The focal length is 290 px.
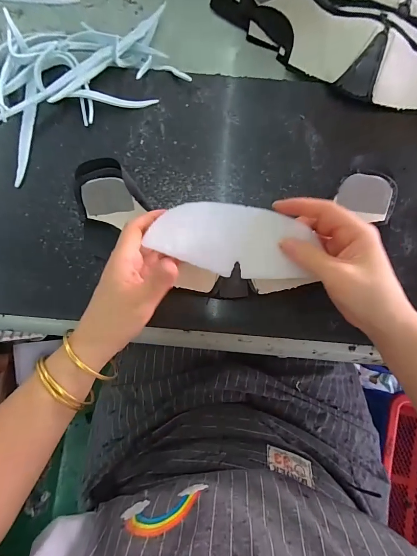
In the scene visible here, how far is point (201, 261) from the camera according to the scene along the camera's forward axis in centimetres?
26.3

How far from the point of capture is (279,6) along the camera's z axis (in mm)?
363

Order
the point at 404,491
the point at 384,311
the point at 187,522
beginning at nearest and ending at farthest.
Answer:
the point at 187,522 < the point at 384,311 < the point at 404,491

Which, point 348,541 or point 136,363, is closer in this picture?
point 348,541

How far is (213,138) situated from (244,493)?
34.1 cm

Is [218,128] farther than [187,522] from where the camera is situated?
Yes

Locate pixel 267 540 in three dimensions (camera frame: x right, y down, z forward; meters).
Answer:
(0.034, 0.153, 0.171)

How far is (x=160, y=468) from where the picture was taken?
319mm

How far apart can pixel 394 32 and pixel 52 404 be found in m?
0.49

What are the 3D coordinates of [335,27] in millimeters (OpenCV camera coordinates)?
(141, -279, 328)

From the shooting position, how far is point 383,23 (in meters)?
0.31

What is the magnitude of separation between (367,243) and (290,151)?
6.18 inches

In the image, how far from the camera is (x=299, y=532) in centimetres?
19.3

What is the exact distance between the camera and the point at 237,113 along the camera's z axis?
34.1cm

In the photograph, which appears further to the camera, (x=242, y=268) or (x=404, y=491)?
(x=404, y=491)

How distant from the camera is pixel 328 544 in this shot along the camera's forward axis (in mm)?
185

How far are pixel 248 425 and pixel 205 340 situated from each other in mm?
117

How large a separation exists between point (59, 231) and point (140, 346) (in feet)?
0.58

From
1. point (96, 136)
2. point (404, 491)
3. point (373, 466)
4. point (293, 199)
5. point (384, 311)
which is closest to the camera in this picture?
point (384, 311)

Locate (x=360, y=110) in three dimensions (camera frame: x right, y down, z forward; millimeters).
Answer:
(177, -196, 344)

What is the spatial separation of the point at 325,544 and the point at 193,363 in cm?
23.3

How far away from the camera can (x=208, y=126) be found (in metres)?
0.34

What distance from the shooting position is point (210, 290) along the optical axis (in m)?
0.29
